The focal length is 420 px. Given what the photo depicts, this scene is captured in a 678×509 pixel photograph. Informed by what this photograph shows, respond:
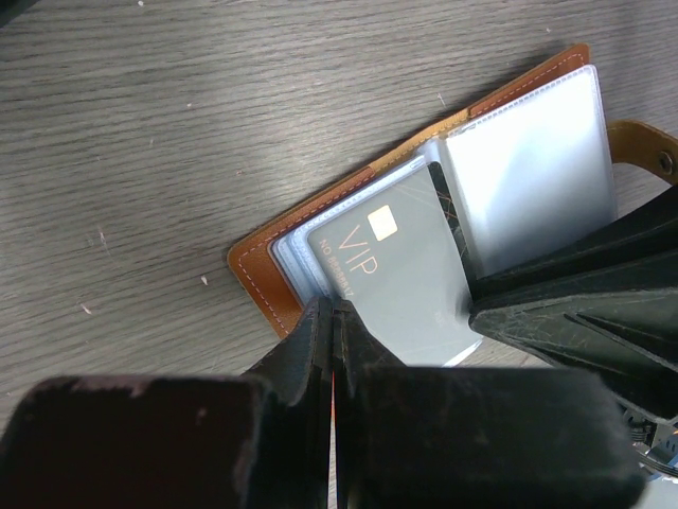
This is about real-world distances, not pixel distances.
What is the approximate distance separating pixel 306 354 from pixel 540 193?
12.6 centimetres

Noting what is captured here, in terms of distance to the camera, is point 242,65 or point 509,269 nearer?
point 242,65

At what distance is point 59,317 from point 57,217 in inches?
1.18

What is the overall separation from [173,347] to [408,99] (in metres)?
0.116

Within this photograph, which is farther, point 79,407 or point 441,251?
point 441,251

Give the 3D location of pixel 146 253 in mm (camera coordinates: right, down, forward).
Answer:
(-58, -1, 124)

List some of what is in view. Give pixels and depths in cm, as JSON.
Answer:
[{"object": "grey VIP card", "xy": [397, 266], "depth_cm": 15.3}]

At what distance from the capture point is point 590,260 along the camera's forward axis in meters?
0.156

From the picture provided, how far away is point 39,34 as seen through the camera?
0.097 m

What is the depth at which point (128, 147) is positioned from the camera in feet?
0.370

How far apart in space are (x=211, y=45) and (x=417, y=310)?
11.4cm

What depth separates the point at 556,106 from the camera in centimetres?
15.7

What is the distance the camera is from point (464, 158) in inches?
6.02

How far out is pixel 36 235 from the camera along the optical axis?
0.110 meters

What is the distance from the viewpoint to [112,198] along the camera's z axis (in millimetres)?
115

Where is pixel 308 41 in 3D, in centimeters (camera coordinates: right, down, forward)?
(-0.9, -6.4, 12.4)

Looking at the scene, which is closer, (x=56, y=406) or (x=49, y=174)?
(x=56, y=406)

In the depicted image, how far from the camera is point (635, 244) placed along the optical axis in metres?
0.149
